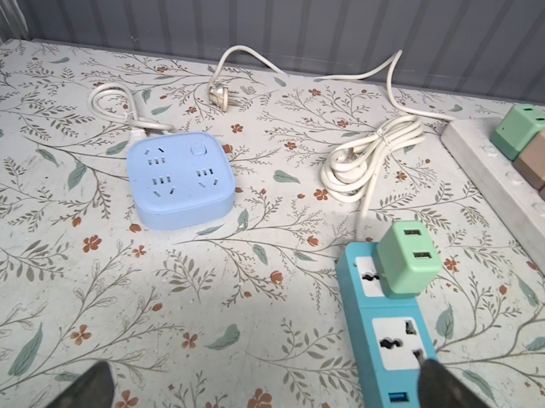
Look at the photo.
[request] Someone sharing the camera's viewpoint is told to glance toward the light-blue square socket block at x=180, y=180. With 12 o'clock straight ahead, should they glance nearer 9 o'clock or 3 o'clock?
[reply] 9 o'clock
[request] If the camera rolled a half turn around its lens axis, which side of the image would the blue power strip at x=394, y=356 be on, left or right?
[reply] left
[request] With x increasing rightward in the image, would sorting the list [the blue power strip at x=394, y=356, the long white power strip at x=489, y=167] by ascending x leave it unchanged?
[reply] yes
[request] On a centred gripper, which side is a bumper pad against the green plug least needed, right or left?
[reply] left
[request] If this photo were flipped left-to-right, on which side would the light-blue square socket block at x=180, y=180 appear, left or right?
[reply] right
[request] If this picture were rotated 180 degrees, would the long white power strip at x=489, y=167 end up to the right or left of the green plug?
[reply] left
